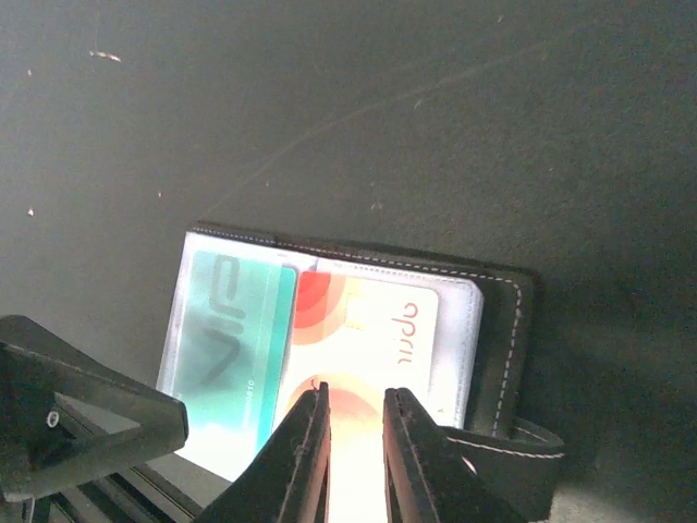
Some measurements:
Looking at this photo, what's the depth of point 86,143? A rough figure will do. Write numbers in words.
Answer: two hundred seventy millimetres
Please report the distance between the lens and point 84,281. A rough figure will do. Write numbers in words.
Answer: two hundred fifty-nine millimetres
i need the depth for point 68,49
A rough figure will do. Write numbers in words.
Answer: two hundred ninety-five millimetres
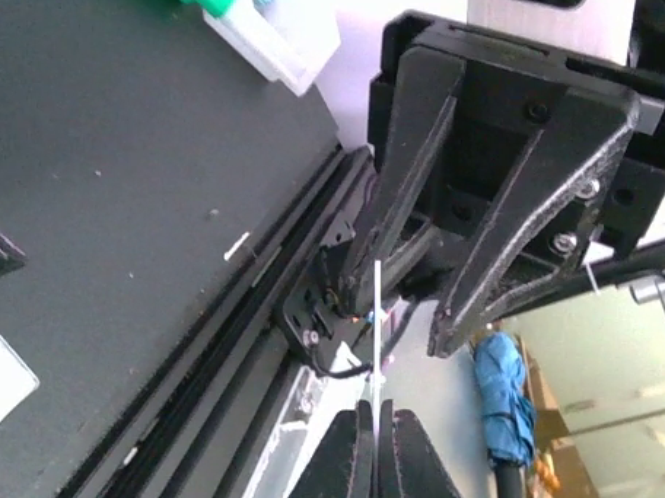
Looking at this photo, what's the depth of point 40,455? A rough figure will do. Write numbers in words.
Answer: two hundred forty-five millimetres
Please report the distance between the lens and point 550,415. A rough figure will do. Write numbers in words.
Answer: three thousand eight hundred seventy-seven millimetres
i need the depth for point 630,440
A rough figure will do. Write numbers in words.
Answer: three thousand eight hundred forty-five millimetres
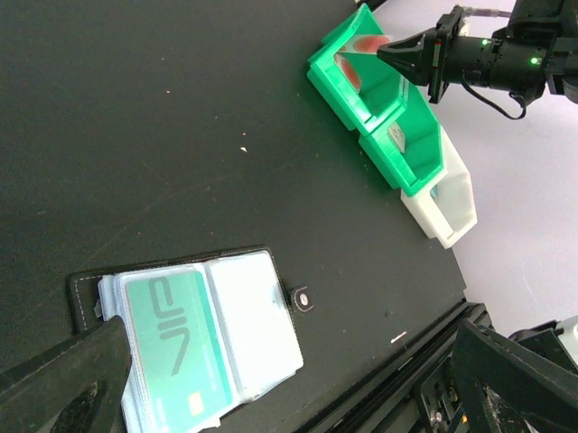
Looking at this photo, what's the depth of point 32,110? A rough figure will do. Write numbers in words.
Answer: one hundred ninety-nine millimetres
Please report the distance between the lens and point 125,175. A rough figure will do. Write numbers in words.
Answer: two hundred twenty-seven millimetres
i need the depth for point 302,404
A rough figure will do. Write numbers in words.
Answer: two hundred seventy millimetres
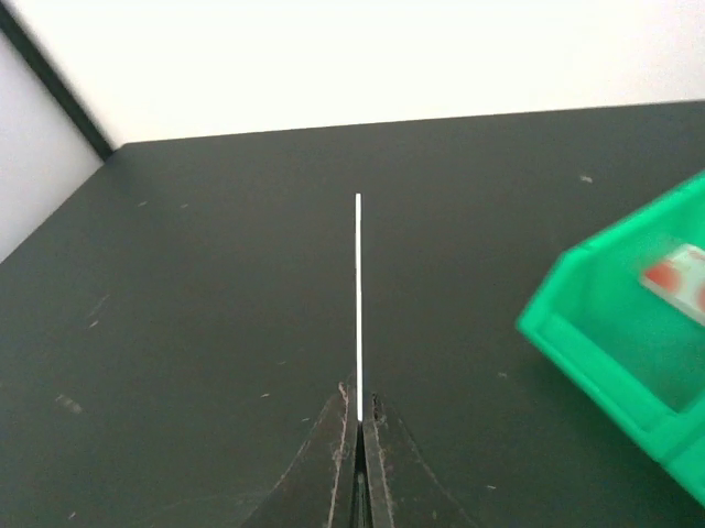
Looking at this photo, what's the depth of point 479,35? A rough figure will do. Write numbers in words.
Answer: five hundred eleven millimetres
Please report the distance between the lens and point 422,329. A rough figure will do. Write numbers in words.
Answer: three hundred seventy-eight millimetres
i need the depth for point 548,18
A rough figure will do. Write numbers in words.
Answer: four hundred seventy-seven millimetres
